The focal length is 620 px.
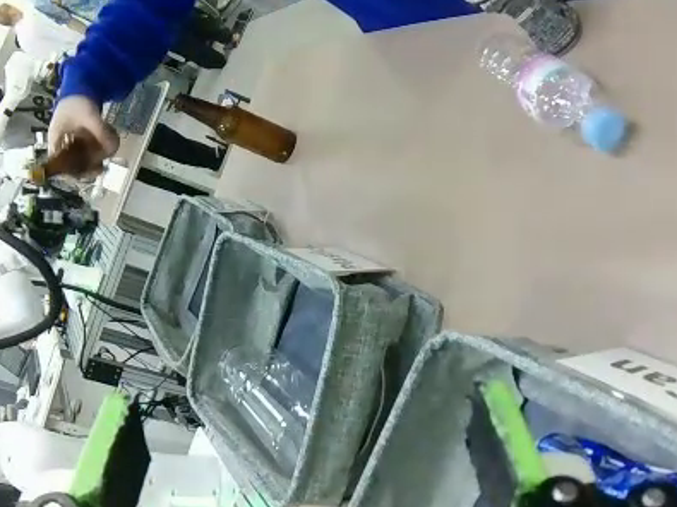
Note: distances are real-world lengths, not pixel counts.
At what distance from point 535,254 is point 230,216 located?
0.507 m

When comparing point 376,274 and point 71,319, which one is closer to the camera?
point 376,274

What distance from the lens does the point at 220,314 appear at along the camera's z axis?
0.750m

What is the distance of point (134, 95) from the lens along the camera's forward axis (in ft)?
7.282

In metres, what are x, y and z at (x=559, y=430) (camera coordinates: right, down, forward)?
(0.157, 0.125, 0.406)

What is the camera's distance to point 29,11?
4128 mm

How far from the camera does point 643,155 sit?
41.8 cm

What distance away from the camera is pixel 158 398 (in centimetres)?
251.0

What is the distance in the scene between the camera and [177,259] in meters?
1.057

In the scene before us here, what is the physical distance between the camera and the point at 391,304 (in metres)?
0.542

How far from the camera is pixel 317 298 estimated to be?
0.728 metres

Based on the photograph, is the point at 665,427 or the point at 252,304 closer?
the point at 665,427

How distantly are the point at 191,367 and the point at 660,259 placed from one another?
0.552m

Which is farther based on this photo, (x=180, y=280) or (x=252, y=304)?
(x=180, y=280)

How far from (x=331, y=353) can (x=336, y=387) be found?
0.032 m

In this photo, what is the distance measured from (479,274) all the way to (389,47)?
1.241ft

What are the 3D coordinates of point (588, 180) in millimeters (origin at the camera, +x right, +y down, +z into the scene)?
(197, -55, 456)

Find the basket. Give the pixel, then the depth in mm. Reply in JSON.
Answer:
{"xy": [415, 471], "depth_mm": 457}
